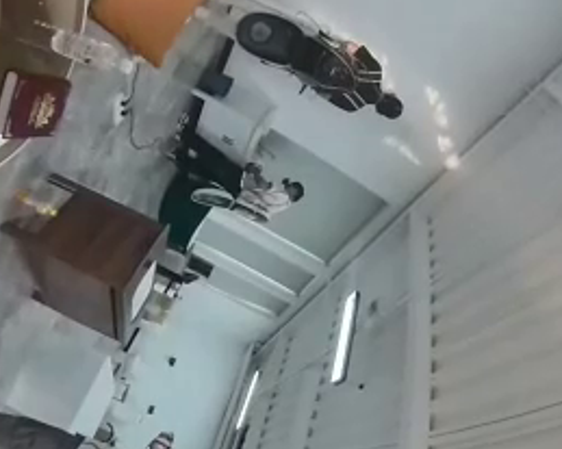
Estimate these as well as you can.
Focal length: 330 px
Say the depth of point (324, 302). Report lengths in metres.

5.319 metres.

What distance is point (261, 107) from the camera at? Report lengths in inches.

150.0 inches.

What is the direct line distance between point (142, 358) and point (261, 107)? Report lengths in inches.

175.5 inches.

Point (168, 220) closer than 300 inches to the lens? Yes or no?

Yes.

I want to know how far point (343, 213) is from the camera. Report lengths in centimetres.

473.9 centimetres.

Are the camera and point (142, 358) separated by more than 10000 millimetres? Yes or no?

No.

